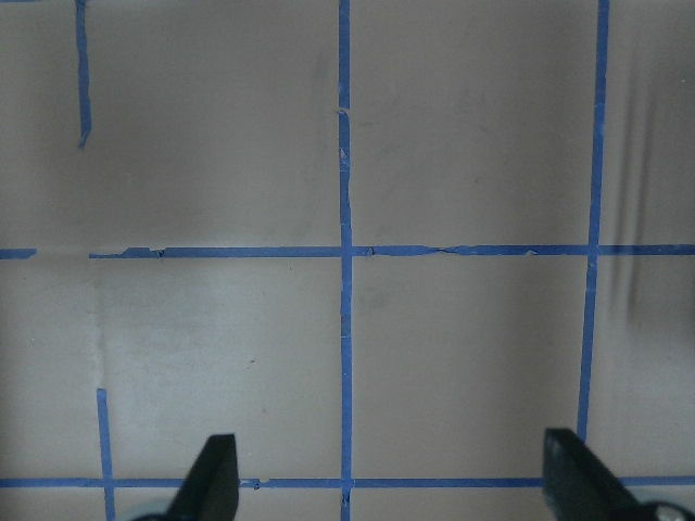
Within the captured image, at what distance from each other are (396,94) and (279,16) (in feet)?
0.42

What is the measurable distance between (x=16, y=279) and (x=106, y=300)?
0.297 ft

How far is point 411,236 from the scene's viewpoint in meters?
0.49

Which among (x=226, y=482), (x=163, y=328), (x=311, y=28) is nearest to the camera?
(x=226, y=482)

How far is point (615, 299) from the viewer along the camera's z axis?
1.615ft

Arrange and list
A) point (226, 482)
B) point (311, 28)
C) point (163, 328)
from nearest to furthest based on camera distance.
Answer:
point (226, 482), point (311, 28), point (163, 328)

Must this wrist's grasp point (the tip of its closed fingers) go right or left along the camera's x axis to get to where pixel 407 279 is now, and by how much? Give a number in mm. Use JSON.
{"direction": "right", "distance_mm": 45}

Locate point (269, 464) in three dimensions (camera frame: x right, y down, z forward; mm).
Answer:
(-82, 208, 516)

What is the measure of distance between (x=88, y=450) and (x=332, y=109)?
16.64 inches

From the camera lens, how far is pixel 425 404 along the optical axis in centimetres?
50.7

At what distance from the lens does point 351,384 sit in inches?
19.89

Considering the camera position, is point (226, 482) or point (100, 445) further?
point (100, 445)

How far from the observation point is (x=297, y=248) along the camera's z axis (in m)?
0.49

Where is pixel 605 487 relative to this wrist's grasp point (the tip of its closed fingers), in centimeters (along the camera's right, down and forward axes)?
(4.5, -0.7, -4.8)

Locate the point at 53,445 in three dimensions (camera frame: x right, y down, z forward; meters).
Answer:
(-0.303, 0.190, 0.515)

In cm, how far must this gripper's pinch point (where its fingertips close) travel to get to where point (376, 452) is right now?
38.0

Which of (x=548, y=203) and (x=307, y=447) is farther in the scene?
(x=307, y=447)

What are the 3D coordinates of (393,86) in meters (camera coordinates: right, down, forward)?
(0.041, -0.162, 0.468)

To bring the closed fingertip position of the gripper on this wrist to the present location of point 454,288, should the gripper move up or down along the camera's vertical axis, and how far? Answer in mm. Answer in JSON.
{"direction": "up", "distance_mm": 31}

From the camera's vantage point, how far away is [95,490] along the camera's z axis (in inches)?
20.51

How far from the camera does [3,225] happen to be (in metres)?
0.49

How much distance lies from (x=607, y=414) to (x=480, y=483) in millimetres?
146

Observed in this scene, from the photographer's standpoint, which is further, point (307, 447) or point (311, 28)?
point (307, 447)

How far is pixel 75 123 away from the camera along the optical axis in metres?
0.47

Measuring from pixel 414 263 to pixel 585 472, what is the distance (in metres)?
0.37

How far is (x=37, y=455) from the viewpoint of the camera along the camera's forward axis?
51.7cm

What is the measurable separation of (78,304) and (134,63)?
0.24 meters
